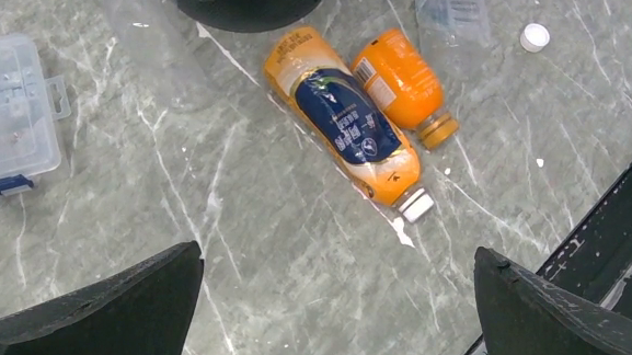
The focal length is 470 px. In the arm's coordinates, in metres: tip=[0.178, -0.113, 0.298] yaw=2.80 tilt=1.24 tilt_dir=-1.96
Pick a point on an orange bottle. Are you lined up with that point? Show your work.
Orange bottle: pixel (393, 72)
Spot straight below the gripper: (303, 332)
Offset right in the image: about 0.071 m
Offset up in the image: about 0.234 m
Image right, in the arm's axes = (cos(yaw), sin(yaw)) = (cos(2.80), sin(2.80)) = (-0.942, 0.335)
Image up, in the arm's axes = (-sin(yaw), cos(yaw)) = (-0.335, -0.942)
Move = offset right * image right + offset up * image up = 0.071 * (-0.942, 0.335) + 0.234 * (-0.335, -0.942) = (-0.145, -0.197) m
Target = tip + move = (0.178, -0.113) + (-0.145, -0.197) = (0.033, -0.310) m
Length of the move = sqrt((-0.145)^2 + (-0.197)^2) = 0.245 m
Lined up (within 0.02 m)? 0.245 >= 0.02, so no
